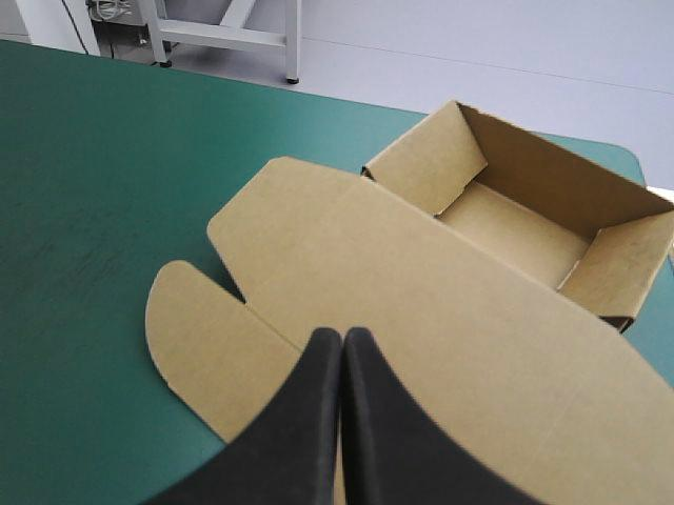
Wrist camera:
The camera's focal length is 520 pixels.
Find the tray. Give the pixel, then the depth in meters.
(527,225), 0.64 meters

Does the surface at (443,81) fall at a range of less than 1.2 meters from the camera?
No

